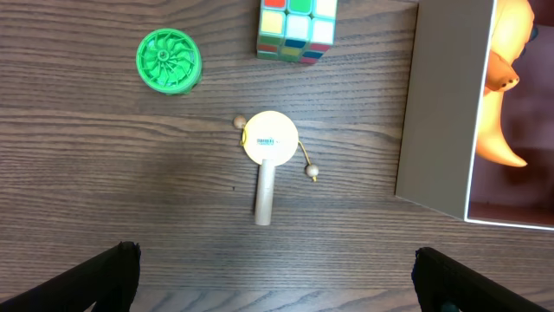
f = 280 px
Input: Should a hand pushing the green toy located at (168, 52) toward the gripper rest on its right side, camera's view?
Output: no
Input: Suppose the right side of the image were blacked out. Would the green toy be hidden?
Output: no
